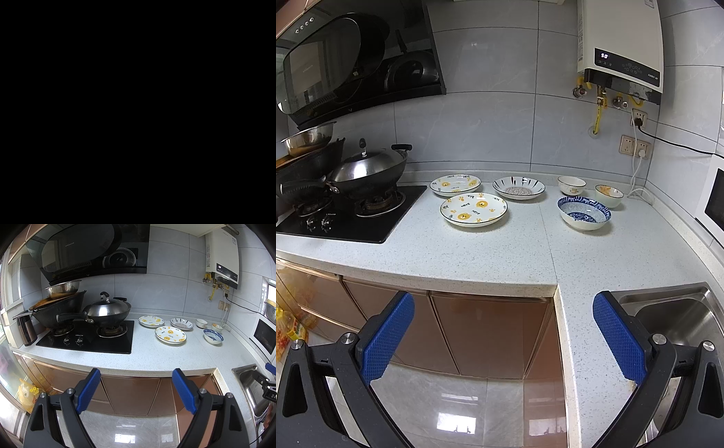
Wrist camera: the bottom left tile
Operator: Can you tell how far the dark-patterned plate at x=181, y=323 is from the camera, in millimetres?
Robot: 850
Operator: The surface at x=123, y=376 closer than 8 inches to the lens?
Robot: no
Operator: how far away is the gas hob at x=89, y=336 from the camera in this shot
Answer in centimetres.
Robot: 61.7
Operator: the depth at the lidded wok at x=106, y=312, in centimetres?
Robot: 51.9
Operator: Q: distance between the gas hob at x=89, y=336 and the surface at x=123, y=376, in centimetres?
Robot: 33.8
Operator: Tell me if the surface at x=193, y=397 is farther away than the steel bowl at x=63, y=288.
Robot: no
